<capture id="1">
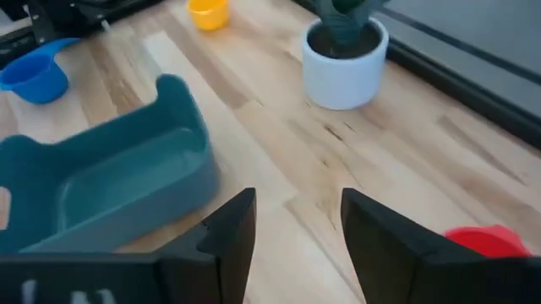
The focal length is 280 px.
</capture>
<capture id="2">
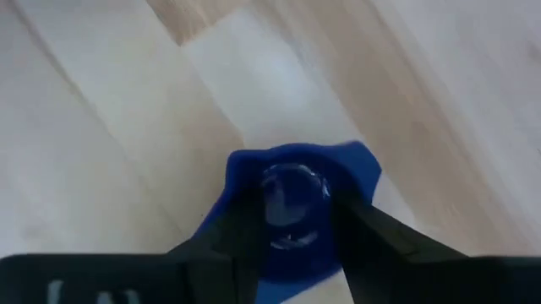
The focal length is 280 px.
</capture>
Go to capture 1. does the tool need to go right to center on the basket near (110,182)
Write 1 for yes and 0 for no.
0
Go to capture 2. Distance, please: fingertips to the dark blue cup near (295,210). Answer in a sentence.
Distance from the claw tips to the dark blue cup near (295,210) is estimated at 11 millimeters.
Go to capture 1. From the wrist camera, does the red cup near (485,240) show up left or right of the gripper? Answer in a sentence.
In the photo, the red cup near (485,240) is found to the right of the gripper.
